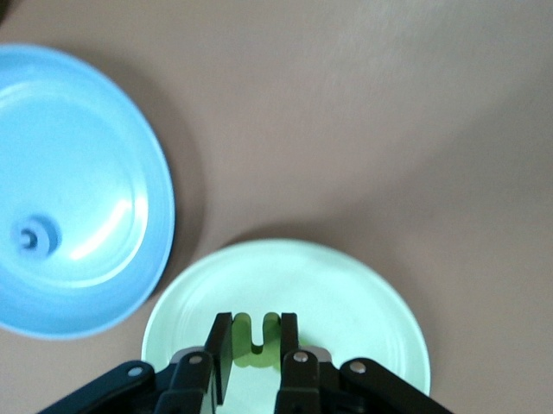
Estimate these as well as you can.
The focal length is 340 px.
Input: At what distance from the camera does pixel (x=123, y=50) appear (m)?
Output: 0.228 m.
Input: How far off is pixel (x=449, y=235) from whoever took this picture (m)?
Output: 0.228 m.
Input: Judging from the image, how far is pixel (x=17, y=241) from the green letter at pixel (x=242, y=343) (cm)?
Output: 21.0 cm.
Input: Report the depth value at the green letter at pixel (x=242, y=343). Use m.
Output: 0.149 m.
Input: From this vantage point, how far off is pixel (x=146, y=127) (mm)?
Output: 212 mm.
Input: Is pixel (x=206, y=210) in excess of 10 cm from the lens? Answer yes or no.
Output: Yes.
